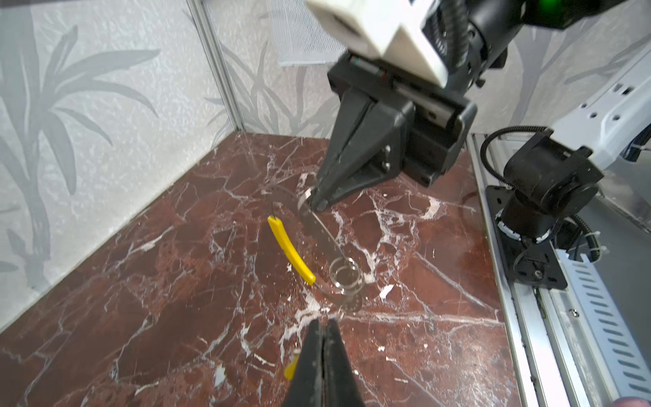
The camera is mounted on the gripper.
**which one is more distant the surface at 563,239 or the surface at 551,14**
the surface at 563,239

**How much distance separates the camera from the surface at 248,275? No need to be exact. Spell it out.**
thirty-eight centimetres

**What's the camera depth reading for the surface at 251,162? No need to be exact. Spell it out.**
sixty-three centimetres

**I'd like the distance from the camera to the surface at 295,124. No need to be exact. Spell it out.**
seventy-seven centimetres

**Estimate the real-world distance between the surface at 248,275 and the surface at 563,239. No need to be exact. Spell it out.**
fifty-two centimetres

